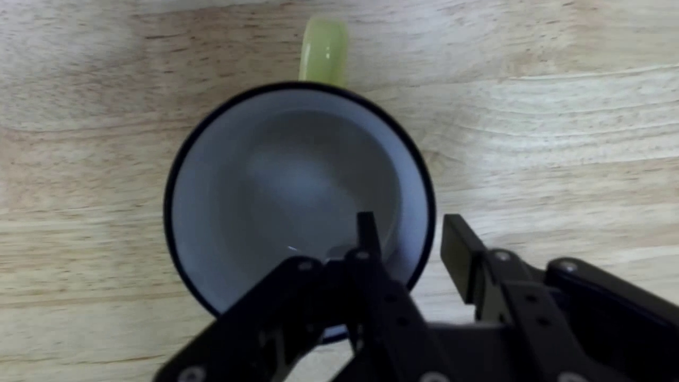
What's the range from the camera to the yellow handle at [324, 53]?

19.0 cm.

How far off is the point at [476, 17] from whoever took this picture?

20.7 cm.

How much distance separates the camera from the point at [206, 321]?

23.6 cm.

